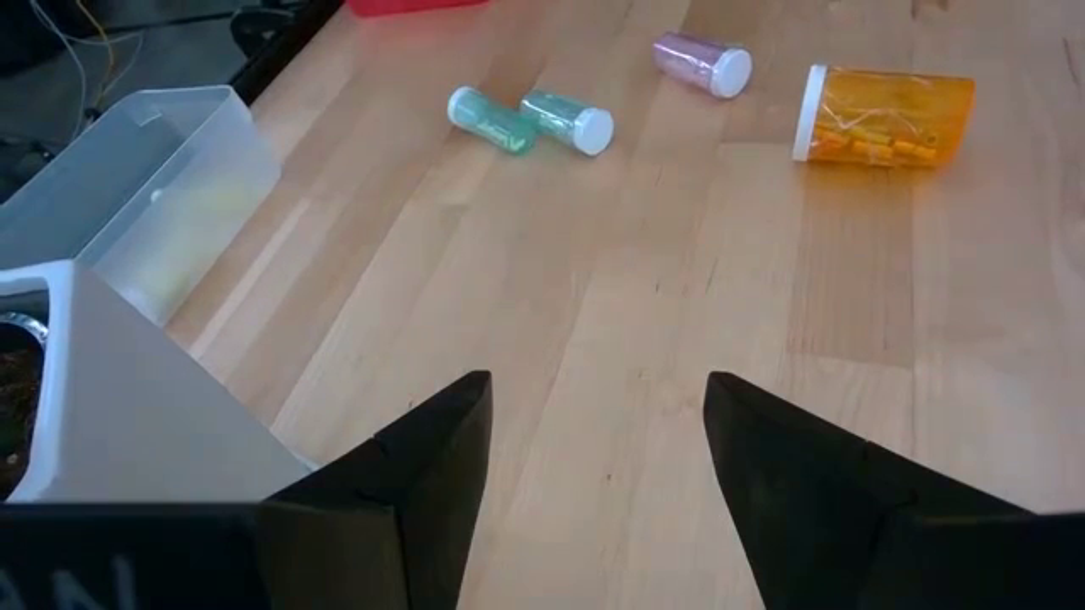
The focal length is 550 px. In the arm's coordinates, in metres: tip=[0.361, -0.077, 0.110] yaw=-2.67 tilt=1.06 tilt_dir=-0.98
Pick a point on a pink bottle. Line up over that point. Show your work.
Pink bottle: at (706, 65)
Going straight down, the gripper lands at: (646, 568)
Offset right in the image: about 0.071 m
Offset up in the image: about 0.274 m
Image right, in the arm's axes = (cos(yaw), sin(yaw)) = (cos(-2.67), sin(-2.67)) = (-0.891, -0.454)
Image up, in the arm's axes = (-sin(yaw), cos(yaw)) = (0.454, -0.891)
Move = offset right * image right + offset up * image up = 0.071 * (-0.891, -0.454) + 0.274 * (0.454, -0.891) = (0.061, -0.276) m
Target = tip + move = (0.361, -0.077) + (0.061, -0.276) = (0.422, -0.353) m
Distance to move = sqrt(0.061^2 + (-0.276)^2) = 0.283 m
Lined up before the move (within 0.02 m)? 0.283 >= 0.02, so no
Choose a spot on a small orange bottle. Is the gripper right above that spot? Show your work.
Small orange bottle: at (879, 117)
Going straight down, the gripper lands at: (646, 568)
Offset right in the image: about 0.134 m
Offset up in the image: about 0.179 m
Image right, in the arm's axes = (cos(yaw), sin(yaw)) = (cos(-2.67), sin(-2.67)) = (-0.891, -0.454)
Image up, in the arm's axes = (-sin(yaw), cos(yaw)) = (0.454, -0.891)
Move = offset right * image right + offset up * image up = 0.134 * (-0.891, -0.454) + 0.179 * (0.454, -0.891) = (-0.038, -0.220) m
Target = tip + move = (0.361, -0.077) + (-0.038, -0.220) = (0.323, -0.297) m
Distance to move = sqrt((-0.038)^2 + (-0.220)^2) = 0.223 m
Lined up (within 0.02 m)? 0.223 >= 0.02, so no
